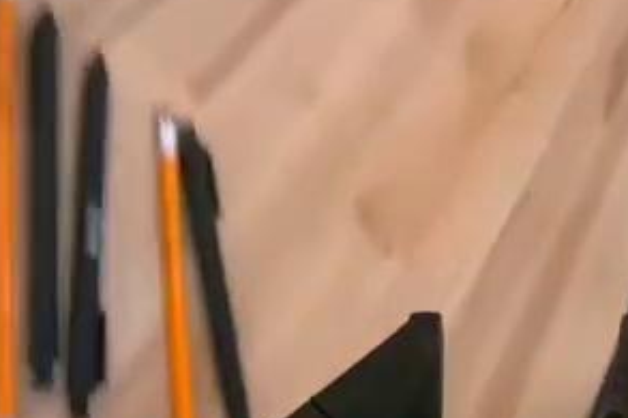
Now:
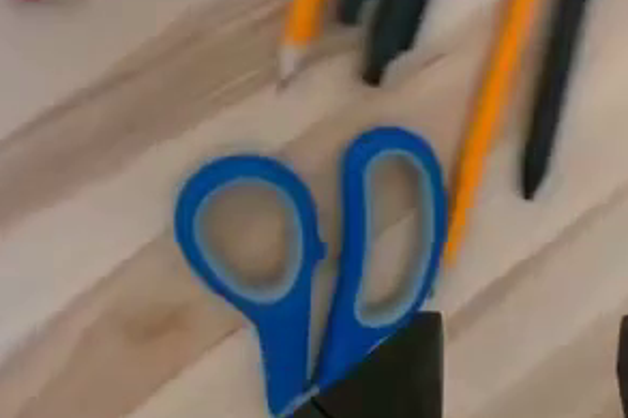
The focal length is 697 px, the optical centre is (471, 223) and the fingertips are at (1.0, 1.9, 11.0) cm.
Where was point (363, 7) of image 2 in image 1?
[53, 371]
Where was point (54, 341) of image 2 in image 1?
out of view
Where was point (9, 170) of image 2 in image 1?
out of view
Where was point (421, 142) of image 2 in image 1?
out of view
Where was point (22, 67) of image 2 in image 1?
out of view
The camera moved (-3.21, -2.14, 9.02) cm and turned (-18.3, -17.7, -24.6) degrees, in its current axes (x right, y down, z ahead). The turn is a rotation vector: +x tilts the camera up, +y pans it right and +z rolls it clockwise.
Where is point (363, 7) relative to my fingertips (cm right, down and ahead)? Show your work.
Match in image 1: (53, 371)
Lens distortion: too large to triangulate
Depth by eye ≈ 19.6 cm
Right of the camera = (x − centre x) × depth ÷ focal length = (363 − 471) × 19.6 ÷ 697 = -3.0 cm
Down from the camera = (y − centre y) × depth ÷ focal length = (7 − 223) × 19.6 ÷ 697 = -6.1 cm
From the fingertips = (right, down, depth) − fingertips = (-3.0, -6.1, 19.6) − (1.0, 1.9, 11.0) = (-4.0, -8.0, 8.6) cm
Would closing now pinch that exact spot? no
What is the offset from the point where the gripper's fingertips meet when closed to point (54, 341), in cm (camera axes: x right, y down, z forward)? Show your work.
Match in image 1: out of view, so can't triangulate
Depth by eye ≈ 20.1 cm
Right of the camera ≈ -12.2 cm
Down from the camera ≈ 3.5 cm
From the fingertips = (right, down, depth) − fingertips = (-12.2, 3.5, 20.1) − (1.0, 1.9, 11.0) = (-13.2, 1.6, 9.1) cm
Would closing now pinch that exact spot? no
